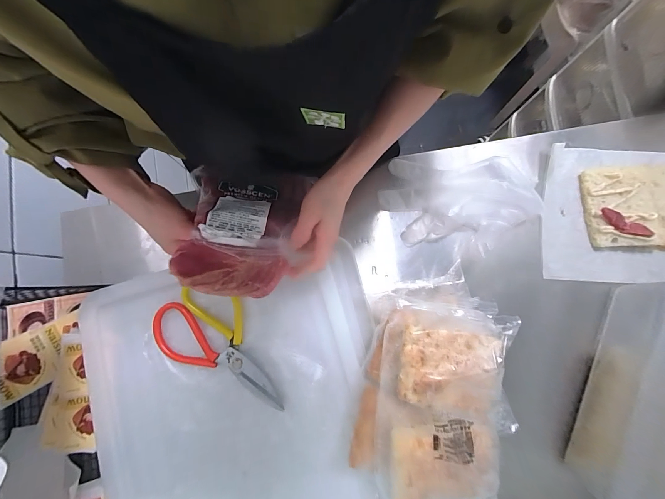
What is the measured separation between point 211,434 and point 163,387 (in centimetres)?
8.6

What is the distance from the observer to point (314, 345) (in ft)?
1.244

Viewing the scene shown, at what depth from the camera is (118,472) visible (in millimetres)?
349

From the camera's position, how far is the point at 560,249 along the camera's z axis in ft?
1.370

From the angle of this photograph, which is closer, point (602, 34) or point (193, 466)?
point (193, 466)

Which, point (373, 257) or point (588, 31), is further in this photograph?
point (588, 31)

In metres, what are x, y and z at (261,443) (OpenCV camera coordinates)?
(-0.091, 0.248, 0.359)

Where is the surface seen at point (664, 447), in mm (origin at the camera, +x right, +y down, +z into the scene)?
(361, 216, 306)

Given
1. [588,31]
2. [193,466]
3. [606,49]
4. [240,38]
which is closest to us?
[240,38]

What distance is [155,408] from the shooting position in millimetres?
361

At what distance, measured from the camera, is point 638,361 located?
0.345 m

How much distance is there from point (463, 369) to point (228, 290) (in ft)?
0.848

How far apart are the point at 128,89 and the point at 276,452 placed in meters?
0.405

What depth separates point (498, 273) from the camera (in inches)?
18.53

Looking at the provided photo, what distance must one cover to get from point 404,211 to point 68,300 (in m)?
0.497

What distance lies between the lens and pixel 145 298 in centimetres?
40.3

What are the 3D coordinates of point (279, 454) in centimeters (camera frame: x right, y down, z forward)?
(-6.7, 26.1, 35.7)

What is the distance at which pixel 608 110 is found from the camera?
690 millimetres

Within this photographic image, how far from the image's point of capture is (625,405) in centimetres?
33.7

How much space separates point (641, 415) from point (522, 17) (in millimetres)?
441

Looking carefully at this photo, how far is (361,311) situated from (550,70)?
1.202 m

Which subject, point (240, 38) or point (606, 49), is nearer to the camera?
point (240, 38)

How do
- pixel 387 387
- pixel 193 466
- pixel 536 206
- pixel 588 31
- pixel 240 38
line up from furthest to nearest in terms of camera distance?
pixel 588 31, pixel 536 206, pixel 193 466, pixel 387 387, pixel 240 38
